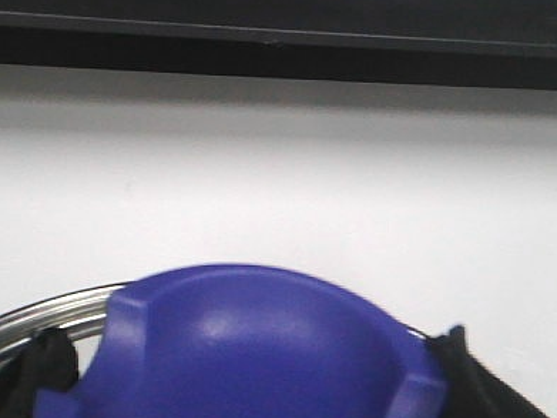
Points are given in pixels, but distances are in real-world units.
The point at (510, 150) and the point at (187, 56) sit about 22.3cm from each other.
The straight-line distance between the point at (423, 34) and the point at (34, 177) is 21.6cm.
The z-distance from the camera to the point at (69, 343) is 10.7cm.
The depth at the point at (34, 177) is 37.6cm.
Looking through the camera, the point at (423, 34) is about 33.7cm away.
